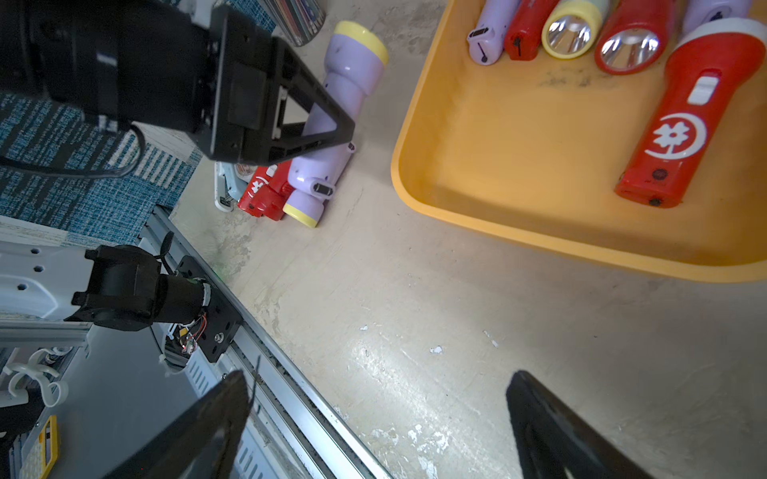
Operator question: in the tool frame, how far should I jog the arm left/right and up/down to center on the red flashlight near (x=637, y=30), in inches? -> You'd move 8.1 inches to the right and 5.1 inches up.
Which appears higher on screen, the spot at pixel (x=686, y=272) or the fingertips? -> In the photo, the spot at pixel (x=686, y=272) appears higher than the fingertips.
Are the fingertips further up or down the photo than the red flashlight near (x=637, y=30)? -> In the photo, the fingertips appear further down.
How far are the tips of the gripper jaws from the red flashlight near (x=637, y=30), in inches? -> Around 12.5 inches to the red flashlight near (x=637, y=30).
